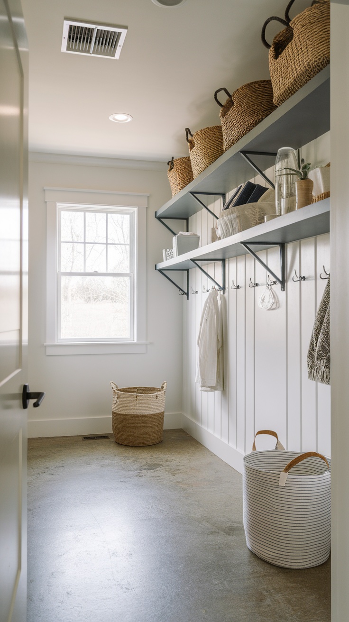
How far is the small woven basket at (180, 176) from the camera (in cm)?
366.0
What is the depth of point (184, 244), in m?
3.79
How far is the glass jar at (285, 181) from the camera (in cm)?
217.6
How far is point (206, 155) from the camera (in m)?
3.04
